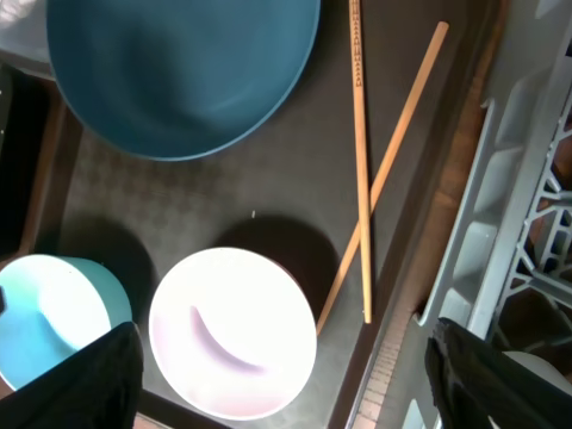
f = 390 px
| the point at <50, 316> behind the point at <402, 161> (depth) | 7 cm |
| the point at <484, 112> distance from lens | 26 cm |
| 3D distance between the point at <392, 111> and the point at <524, 305> | 16 cm |
| camera-to-point at <392, 111> distance | 28 cm |
| the point at <499, 64> z-depth | 25 cm |
| the point at <524, 305> or the point at <493, 398> in front | the point at <493, 398> |
